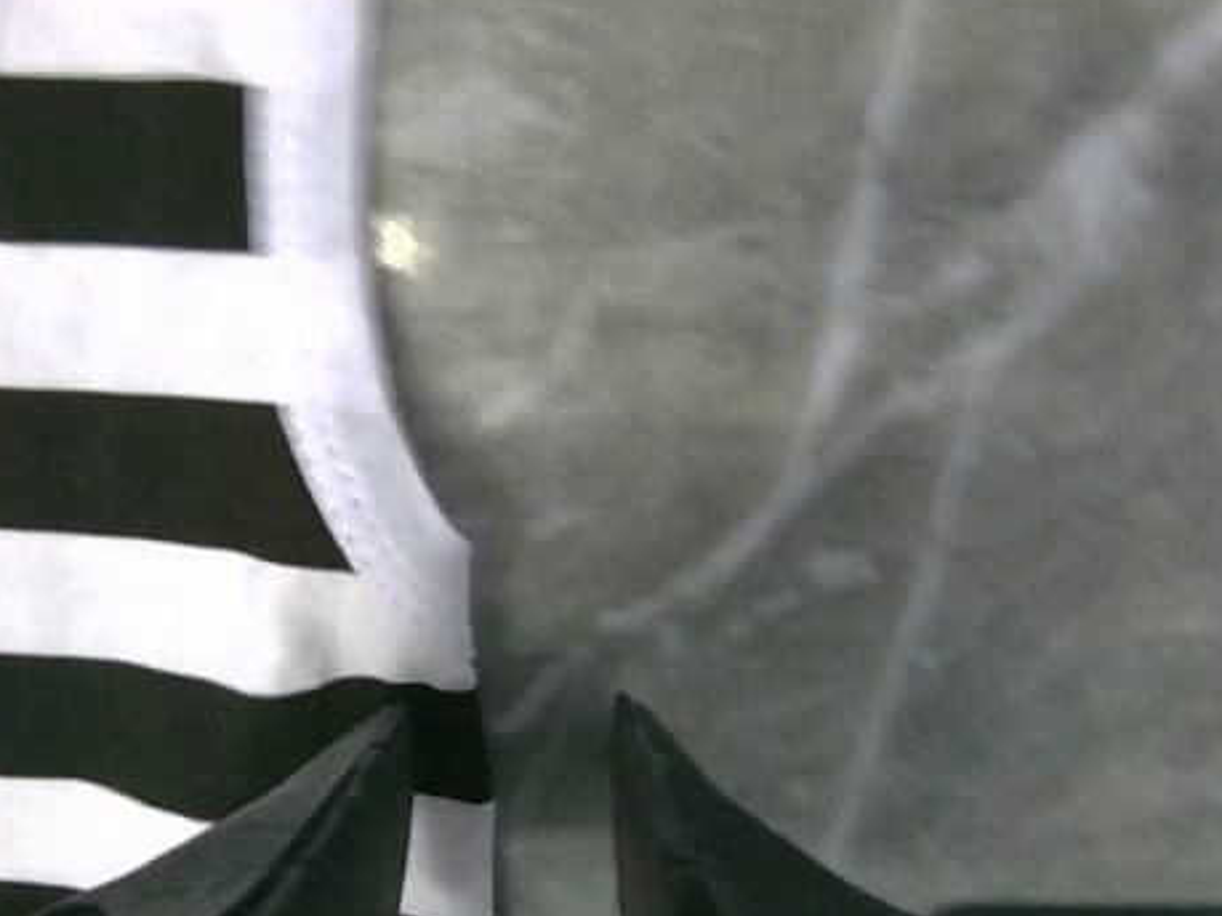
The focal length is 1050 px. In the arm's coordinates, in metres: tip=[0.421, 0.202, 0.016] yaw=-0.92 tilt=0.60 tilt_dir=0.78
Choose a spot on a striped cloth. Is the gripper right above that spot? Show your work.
Striped cloth: at (59, 536)
Where the gripper would land: (510, 723)
Error right in the picture ≈ -0.062 m
Error up in the picture ≈ 0.028 m
Picture right, in the arm's axes = (cos(yaw), sin(yaw)) = (cos(-0.92), sin(-0.92)) = (0.606, -0.796)
Picture up, in the arm's axes = (-sin(yaw), cos(yaw)) = (0.796, 0.606)
Move = error right × picture right + error up × picture up = -0.062 × (0.606, -0.796) + 0.028 × (0.796, 0.606) = (-0.015, 0.066) m
Goal = tip + move = (0.421, 0.202) + (-0.015, 0.066) = (0.406, 0.268) m
Length of the move = √((-0.015)² + 0.066²) = 0.068 m
Lined up (within 0.02 m)? 0.068 ≥ 0.02, so no
